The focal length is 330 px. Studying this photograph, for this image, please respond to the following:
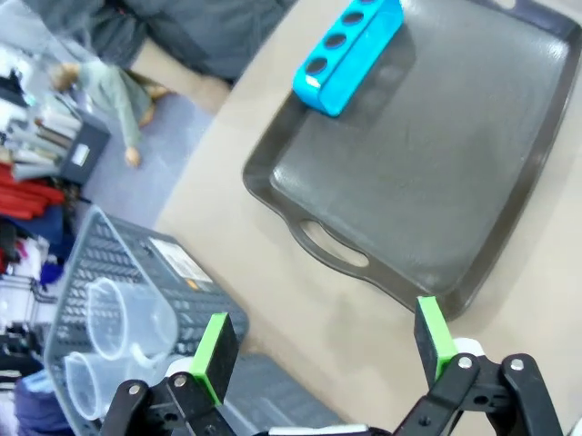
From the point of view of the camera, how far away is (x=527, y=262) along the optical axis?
0.255 meters

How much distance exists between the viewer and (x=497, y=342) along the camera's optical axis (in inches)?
10.00

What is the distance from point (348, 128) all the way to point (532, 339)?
29.7 centimetres

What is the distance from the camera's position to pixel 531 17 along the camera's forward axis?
10.64 inches

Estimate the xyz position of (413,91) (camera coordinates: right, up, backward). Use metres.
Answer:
(0.134, 0.148, -0.333)

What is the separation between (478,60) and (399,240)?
228 millimetres

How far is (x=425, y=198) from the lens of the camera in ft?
1.017

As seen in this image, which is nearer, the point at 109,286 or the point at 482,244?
the point at 482,244

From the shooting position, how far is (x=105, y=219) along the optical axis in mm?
347

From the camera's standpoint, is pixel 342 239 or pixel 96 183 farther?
pixel 96 183

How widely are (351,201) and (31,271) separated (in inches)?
127.45

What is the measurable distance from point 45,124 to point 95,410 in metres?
2.435

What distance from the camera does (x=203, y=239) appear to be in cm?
43.8

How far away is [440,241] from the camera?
0.972 feet

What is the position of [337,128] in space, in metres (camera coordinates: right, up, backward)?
(0.052, 0.110, -0.369)

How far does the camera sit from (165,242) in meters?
0.420

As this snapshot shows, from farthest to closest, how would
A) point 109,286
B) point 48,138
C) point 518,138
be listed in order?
point 48,138, point 109,286, point 518,138

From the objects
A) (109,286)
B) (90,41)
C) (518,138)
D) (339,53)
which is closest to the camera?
(518,138)

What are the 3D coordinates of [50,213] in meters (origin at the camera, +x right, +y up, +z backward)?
(-1.912, 0.083, -2.110)

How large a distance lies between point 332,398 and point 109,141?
2686 millimetres

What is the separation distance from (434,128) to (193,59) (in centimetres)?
43.6

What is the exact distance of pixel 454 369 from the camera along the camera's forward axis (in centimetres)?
8.2

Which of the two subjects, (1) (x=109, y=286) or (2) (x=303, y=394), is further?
(1) (x=109, y=286)
